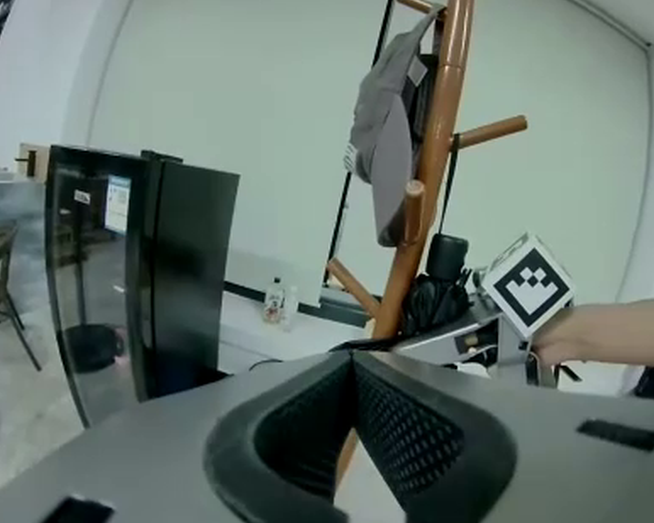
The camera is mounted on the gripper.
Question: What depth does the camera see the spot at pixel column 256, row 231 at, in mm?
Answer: Depth: 1174 mm.

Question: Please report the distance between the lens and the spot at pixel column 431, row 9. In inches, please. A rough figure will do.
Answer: Close to 8 in.

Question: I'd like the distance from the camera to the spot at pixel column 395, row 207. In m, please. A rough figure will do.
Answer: About 0.21 m.

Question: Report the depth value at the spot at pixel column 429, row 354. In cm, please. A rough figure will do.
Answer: Around 24 cm.

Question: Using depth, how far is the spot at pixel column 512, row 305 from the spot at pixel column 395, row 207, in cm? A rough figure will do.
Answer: My estimate is 14 cm.

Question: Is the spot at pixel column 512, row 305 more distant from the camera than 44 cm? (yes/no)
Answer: No.

